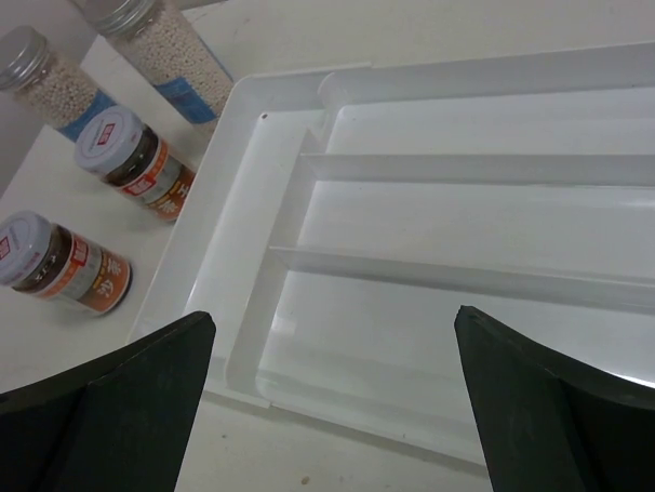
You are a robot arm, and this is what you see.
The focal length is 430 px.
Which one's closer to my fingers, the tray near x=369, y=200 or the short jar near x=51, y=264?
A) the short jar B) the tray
B
